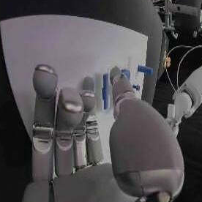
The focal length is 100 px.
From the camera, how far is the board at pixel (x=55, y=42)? About 9.5 cm
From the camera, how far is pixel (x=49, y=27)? About 8.5 cm
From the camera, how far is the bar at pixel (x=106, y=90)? About 16.7 cm
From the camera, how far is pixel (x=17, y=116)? About 8.1 cm
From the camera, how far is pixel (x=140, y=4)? About 22.9 cm
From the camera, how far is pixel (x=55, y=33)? About 9.2 cm
